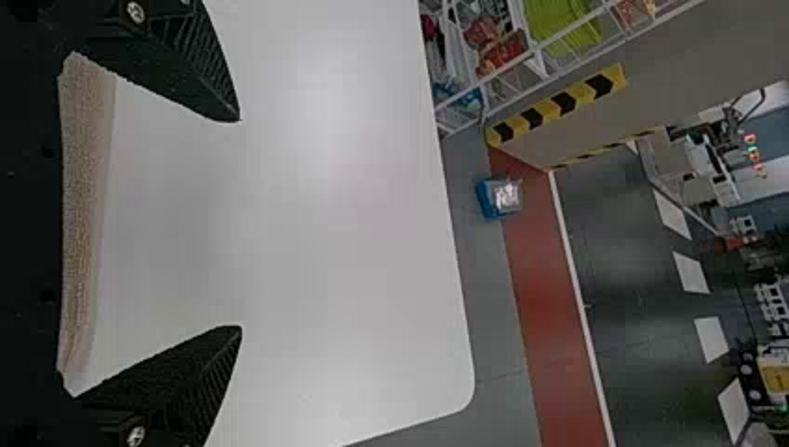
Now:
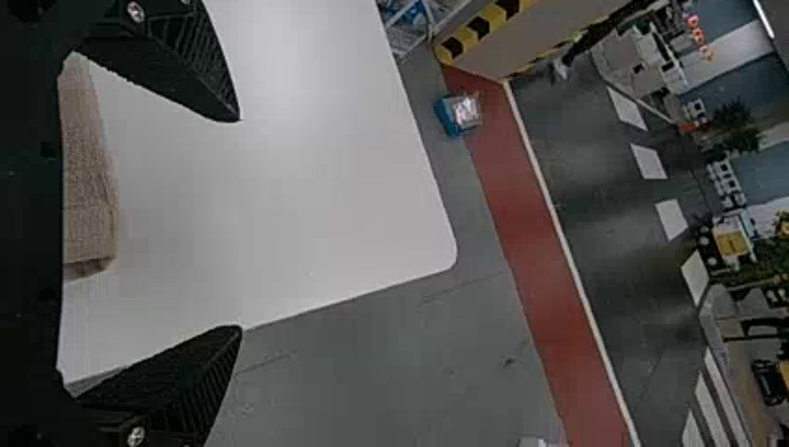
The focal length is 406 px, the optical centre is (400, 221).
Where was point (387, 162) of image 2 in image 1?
[415, 277]
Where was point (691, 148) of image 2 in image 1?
[737, 264]
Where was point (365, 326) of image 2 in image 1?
hidden
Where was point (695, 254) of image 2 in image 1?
[734, 383]
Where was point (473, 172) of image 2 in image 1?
[505, 258]
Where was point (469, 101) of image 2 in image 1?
[512, 187]
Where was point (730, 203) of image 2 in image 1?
[778, 332]
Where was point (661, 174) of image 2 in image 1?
[703, 287]
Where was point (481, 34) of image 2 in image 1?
[532, 125]
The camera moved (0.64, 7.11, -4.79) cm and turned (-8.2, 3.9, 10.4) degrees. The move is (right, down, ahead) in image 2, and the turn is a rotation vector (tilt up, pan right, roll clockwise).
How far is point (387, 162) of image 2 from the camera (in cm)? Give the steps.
In image 1: (415, 277)
Lens distortion: small
Without the rotation = (415, 277) rotated by (8.2, -3.9, -10.4) degrees = (392, 218)
Shift in y = 218 - 162 = 56 px
Pixels from centre = 218 - 221 = -3 px
Depth = (focal length · move down - pixels from centre · move ahead) / shift = (406 · 7.11 - (-3) · (-4.79)) / 56 = (2886.66 - 14.37) / 56 = 2872.29 / 56 = 51.3 cm
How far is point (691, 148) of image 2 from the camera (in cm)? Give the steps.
In image 1: (737, 264)
Lens distortion: small
Without the rotation = (737, 264) rotated by (8.2, -3.9, -10.4) degrees = (691, 149)
Shift in y = 149 - 148 = 1 px, too small to triangulate
Depth ≈ 1118.7 cm
